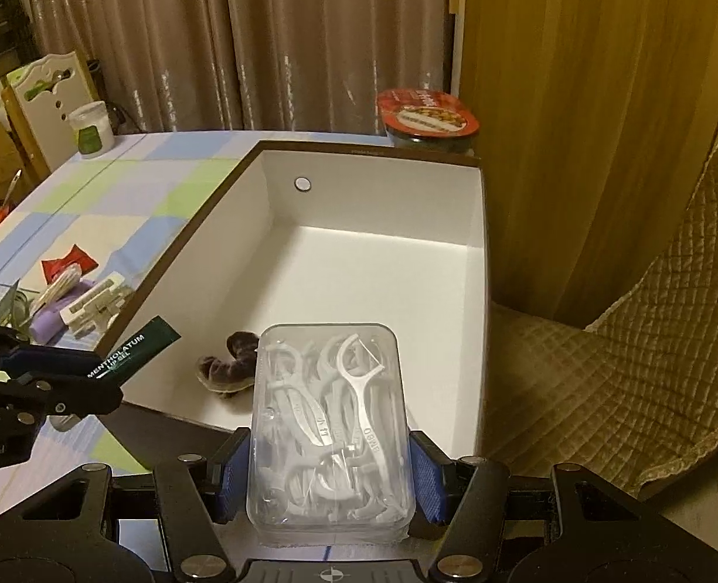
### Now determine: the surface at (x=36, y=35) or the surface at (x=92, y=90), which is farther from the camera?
Probably the surface at (x=36, y=35).

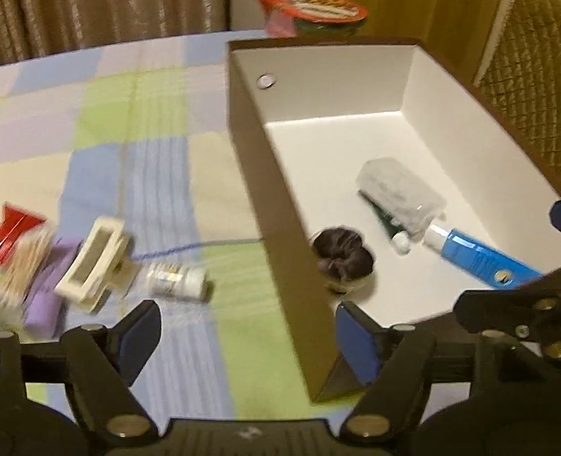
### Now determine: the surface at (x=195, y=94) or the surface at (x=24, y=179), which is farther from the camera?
Probably the surface at (x=195, y=94).

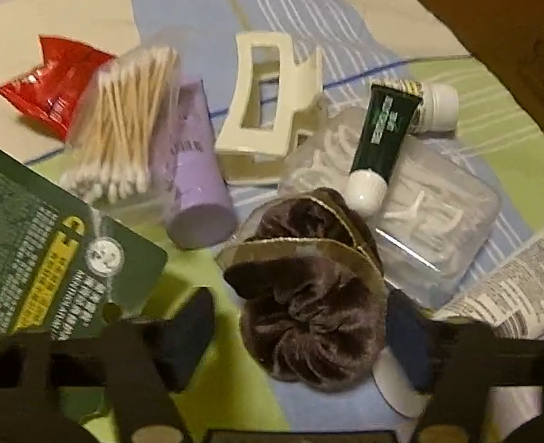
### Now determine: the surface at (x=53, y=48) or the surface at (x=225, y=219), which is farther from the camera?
Probably the surface at (x=53, y=48).

